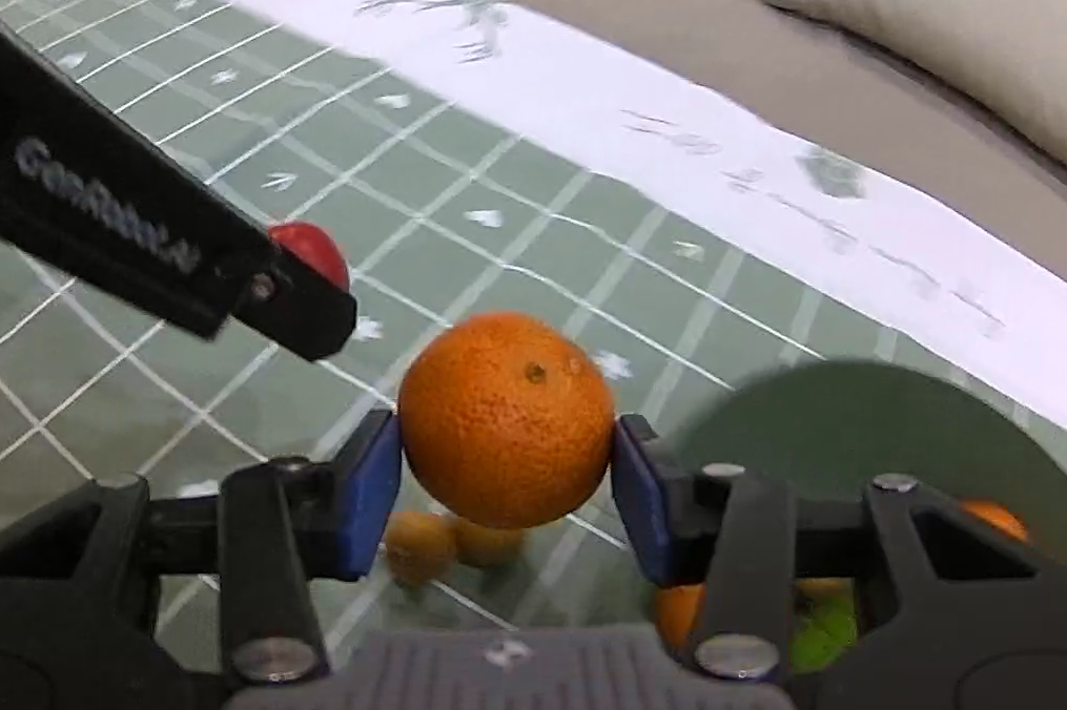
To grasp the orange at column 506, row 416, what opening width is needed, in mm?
41 mm
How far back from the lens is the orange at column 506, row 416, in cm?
13.3 cm
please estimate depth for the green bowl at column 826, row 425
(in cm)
26.1 cm
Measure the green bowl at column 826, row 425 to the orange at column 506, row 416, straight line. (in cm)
17.5 cm
